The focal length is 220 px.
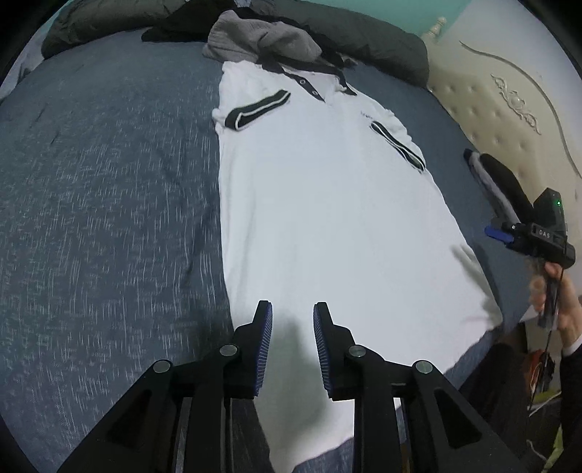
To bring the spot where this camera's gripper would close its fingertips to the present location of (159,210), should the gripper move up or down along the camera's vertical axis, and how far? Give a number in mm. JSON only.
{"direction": "up", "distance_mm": 74}

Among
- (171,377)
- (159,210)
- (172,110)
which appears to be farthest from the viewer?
(172,110)

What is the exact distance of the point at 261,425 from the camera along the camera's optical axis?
0.17 m

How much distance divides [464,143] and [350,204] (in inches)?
42.38

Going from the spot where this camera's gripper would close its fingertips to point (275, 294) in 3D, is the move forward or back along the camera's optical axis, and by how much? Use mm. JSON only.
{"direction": "forward", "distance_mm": 98}

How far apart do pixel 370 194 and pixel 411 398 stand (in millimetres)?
330

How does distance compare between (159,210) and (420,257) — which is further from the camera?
(420,257)

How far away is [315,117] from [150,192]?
33.0cm

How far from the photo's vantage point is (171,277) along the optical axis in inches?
7.91

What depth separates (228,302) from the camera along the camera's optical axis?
212 mm

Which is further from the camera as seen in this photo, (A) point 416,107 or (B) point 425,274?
(A) point 416,107

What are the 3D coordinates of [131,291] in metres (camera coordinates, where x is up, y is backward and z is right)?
(-0.045, -0.177, -0.157)

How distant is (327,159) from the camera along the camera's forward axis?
0.34m

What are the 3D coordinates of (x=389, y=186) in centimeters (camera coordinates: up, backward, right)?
(10.9, -37.8, 18.0)

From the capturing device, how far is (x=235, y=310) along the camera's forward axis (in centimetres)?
20.9

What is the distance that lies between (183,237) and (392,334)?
27.6cm

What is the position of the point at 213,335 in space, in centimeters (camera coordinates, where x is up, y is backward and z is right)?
(-8.5, -19.2, -7.4)

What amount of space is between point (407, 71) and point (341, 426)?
149.0cm

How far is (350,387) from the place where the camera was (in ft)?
0.24

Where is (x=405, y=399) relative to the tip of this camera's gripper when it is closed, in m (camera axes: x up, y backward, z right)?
(-0.029, 0.063, 0.047)

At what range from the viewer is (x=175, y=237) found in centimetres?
21.9

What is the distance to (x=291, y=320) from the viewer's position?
0.22 metres

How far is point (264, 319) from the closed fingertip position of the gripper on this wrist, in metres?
0.02

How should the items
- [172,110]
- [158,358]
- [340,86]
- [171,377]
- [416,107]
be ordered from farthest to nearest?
[416,107], [340,86], [172,110], [158,358], [171,377]

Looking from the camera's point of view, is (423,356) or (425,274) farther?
(425,274)

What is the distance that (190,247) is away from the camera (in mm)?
221

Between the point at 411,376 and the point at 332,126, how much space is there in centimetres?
43.6
